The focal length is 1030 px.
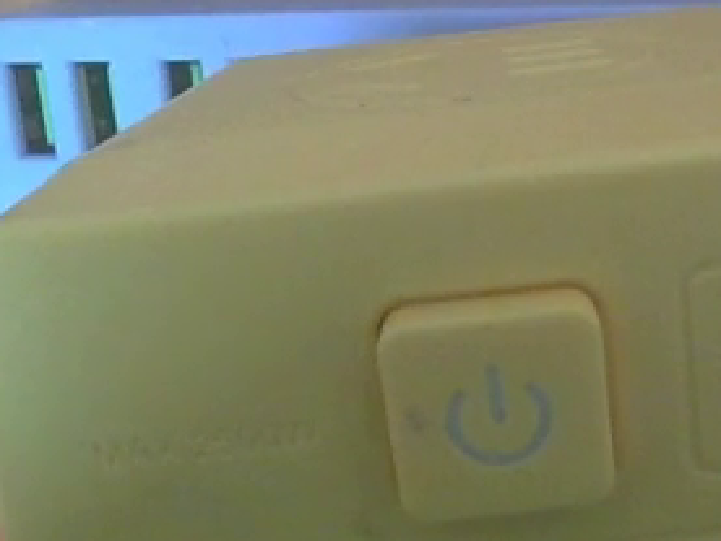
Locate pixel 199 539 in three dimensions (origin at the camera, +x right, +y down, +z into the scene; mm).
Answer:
(-9, 16, 64)

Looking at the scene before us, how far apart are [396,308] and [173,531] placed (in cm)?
2.0

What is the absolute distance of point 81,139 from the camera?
143 mm

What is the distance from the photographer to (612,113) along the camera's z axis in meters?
0.063

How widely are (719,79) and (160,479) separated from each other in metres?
0.045

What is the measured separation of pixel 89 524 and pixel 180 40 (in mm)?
83

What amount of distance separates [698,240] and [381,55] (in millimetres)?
52

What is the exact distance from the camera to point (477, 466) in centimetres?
5.9

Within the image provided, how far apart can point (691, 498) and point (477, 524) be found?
13mm

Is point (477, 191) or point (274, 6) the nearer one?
point (477, 191)

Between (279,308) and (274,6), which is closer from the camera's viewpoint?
(279,308)

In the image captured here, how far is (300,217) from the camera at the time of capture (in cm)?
5.6

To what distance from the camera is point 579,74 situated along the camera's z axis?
3.02 inches

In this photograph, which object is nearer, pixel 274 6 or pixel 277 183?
pixel 277 183

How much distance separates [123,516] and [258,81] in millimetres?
44

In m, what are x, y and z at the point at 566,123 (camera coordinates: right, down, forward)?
(0.013, -0.009, 0.062)

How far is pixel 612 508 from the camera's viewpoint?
0.060 m

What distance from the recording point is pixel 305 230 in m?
0.057

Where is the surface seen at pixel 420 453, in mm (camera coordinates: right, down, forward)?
(4, 10, 59)

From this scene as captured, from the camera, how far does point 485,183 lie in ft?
0.179

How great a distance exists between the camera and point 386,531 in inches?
2.46
